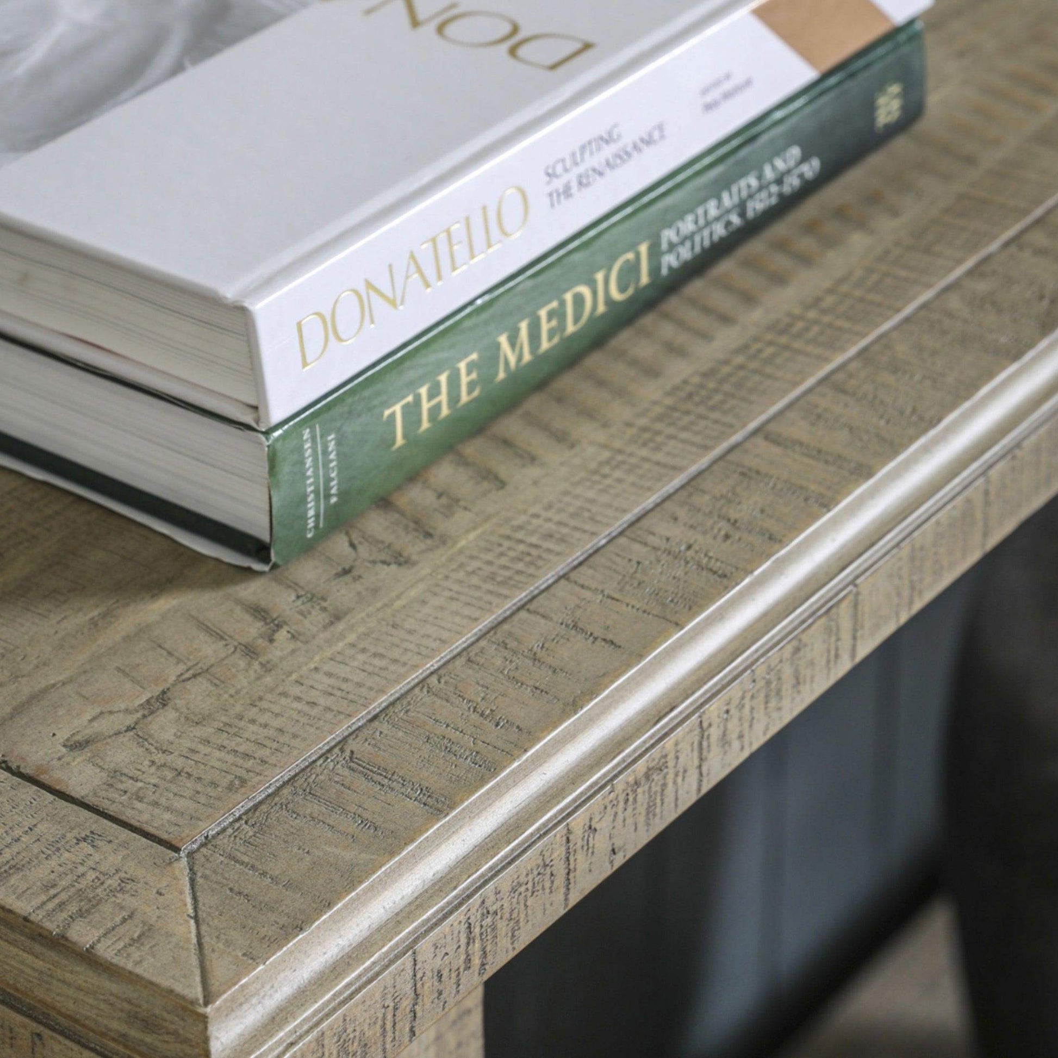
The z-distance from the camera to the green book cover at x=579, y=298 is 64.8 cm.
